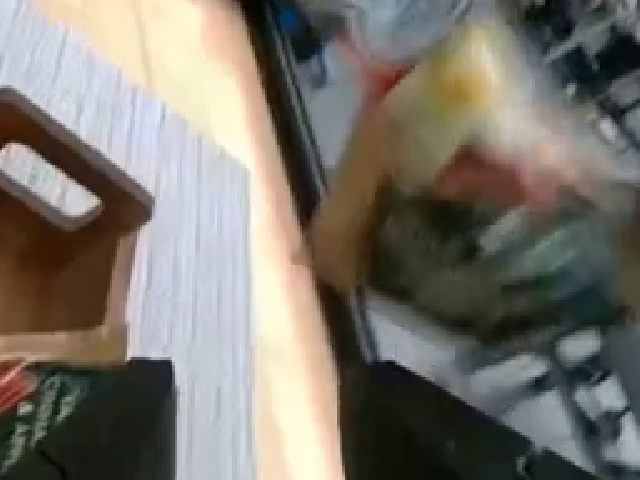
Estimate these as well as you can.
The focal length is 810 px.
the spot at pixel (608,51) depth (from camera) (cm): 509.5
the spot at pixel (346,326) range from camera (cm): 46.7
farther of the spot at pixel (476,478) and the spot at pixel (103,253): spot at pixel (103,253)
